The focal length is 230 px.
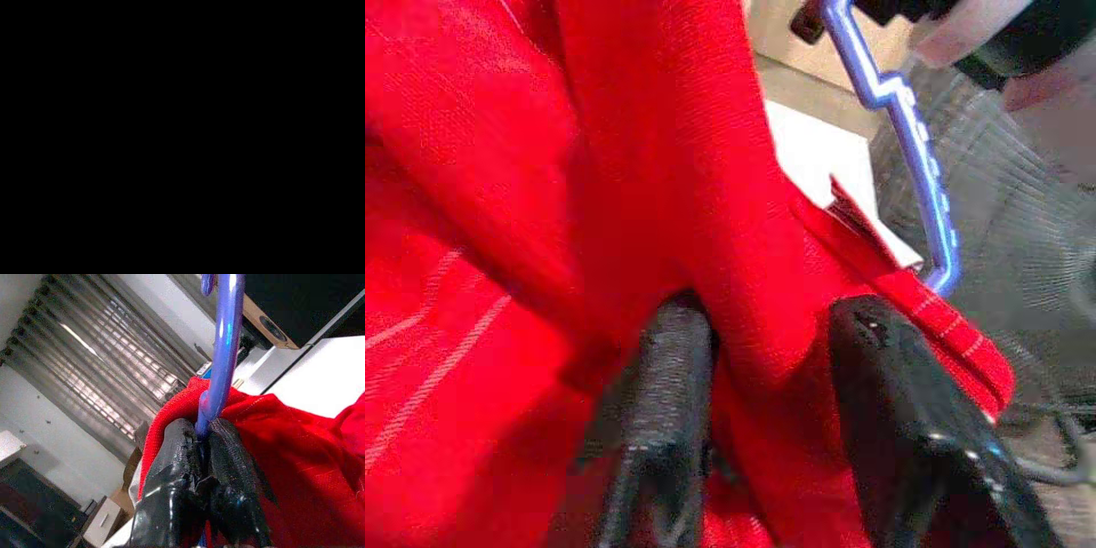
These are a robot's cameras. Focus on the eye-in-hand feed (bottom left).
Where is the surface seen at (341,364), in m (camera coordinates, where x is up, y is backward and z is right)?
(0.090, -0.442, 0.310)

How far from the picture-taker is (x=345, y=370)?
41.7 centimetres

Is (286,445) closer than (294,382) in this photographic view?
Yes

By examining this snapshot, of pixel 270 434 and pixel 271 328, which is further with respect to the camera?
pixel 271 328

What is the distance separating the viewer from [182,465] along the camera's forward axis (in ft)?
0.21

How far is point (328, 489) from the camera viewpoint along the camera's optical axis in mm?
101

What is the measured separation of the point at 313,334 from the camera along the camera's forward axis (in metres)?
0.66

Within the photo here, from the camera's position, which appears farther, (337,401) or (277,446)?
(337,401)

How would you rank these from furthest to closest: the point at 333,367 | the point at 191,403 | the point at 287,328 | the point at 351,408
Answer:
the point at 287,328
the point at 333,367
the point at 351,408
the point at 191,403

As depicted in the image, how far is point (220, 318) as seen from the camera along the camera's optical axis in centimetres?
5.5

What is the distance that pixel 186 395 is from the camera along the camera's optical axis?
0.10 m

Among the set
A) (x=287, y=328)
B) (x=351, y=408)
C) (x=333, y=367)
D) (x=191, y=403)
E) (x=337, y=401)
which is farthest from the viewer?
(x=287, y=328)

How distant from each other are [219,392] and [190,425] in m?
0.03

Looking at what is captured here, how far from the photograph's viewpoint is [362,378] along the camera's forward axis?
366 millimetres

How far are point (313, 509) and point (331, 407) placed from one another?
1.076ft

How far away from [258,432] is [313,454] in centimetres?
2.7

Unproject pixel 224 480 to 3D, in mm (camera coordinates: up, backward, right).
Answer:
(-19, -62, 11)

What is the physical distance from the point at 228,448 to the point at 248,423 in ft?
0.16

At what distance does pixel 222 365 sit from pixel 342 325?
2.516ft

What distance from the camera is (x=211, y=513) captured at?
63mm

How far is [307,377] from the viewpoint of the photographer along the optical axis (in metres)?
0.52

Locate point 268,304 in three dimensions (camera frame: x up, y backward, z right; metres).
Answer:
(0.307, -0.656, 0.248)

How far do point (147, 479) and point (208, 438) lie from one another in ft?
0.08
